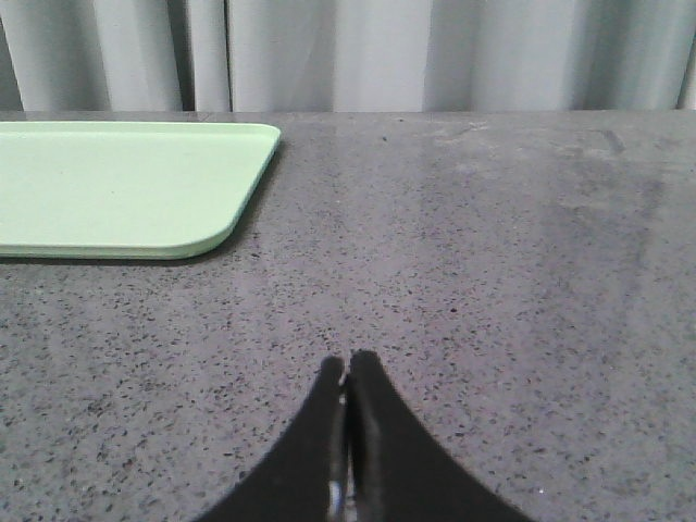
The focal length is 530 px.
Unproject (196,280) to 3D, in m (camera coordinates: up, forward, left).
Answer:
(-0.018, 0.299, 0.083)

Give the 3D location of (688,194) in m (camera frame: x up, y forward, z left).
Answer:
(0.040, 0.400, -0.255)

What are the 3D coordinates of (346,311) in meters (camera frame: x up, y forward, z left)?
(-0.032, 0.270, -0.001)

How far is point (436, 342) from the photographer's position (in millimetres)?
247

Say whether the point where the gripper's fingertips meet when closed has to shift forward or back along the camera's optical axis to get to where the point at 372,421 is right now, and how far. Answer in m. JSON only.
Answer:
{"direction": "back", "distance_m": 0.032}

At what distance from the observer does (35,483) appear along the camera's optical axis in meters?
0.183

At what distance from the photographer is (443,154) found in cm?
49.1

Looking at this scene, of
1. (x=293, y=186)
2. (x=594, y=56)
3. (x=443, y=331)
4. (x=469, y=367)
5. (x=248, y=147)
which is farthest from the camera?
(x=594, y=56)

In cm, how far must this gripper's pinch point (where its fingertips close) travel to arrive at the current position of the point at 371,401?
2.7

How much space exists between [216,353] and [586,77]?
22.31 inches

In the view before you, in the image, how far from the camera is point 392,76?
0.627 metres

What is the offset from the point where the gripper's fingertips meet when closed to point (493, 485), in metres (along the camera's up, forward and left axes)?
(-0.047, 0.063, -0.046)

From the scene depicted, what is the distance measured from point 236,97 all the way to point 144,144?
0.153 meters

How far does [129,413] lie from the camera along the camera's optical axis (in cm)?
21.0

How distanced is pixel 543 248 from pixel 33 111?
0.629 m

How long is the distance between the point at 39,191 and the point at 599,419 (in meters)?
0.411

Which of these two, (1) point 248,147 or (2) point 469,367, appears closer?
(2) point 469,367

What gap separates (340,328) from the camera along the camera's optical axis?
25.8cm

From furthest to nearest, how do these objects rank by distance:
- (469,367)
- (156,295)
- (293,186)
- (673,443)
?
(293,186)
(156,295)
(469,367)
(673,443)

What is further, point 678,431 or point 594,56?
point 594,56

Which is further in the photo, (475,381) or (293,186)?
(293,186)

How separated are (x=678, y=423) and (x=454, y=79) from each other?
50.0cm

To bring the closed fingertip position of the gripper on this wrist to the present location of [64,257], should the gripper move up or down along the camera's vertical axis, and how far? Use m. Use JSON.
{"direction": "up", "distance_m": 0.027}

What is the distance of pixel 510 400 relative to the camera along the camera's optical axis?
0.703 ft

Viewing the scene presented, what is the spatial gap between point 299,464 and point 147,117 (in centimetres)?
64.1

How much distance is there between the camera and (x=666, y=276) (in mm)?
296

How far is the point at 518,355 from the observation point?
0.783 ft
